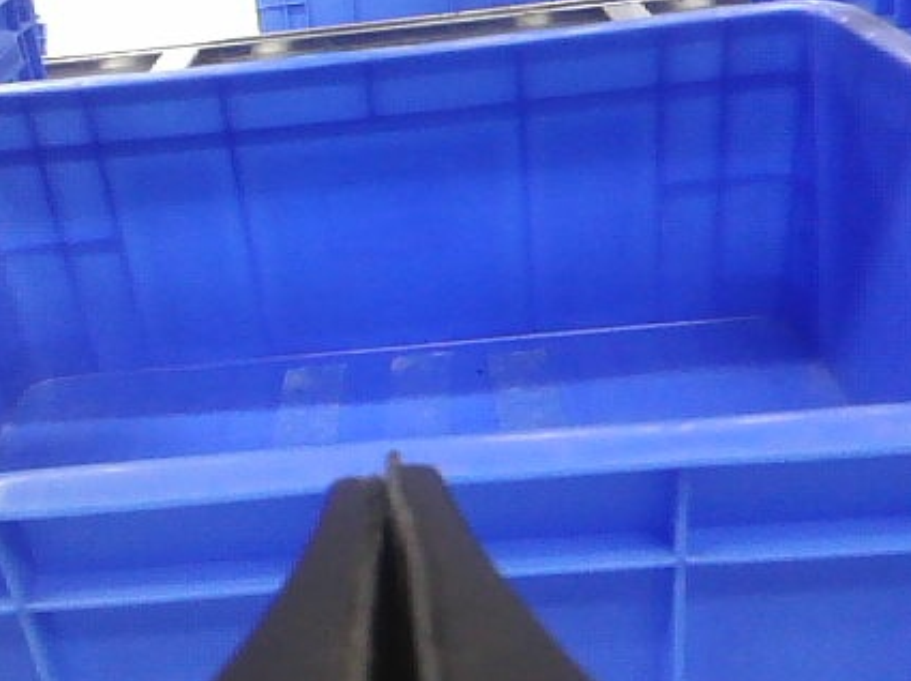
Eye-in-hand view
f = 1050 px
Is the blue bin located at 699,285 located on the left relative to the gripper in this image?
No.
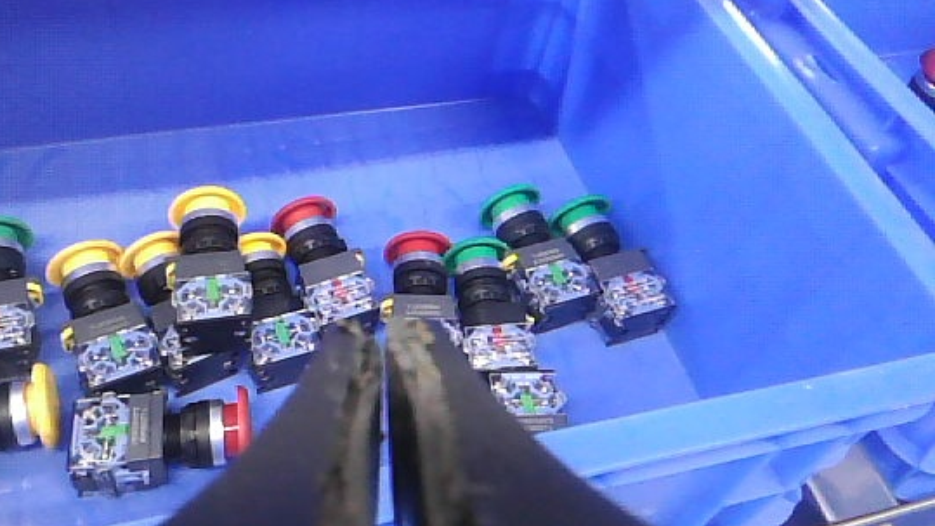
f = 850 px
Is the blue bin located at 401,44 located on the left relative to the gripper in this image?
No.
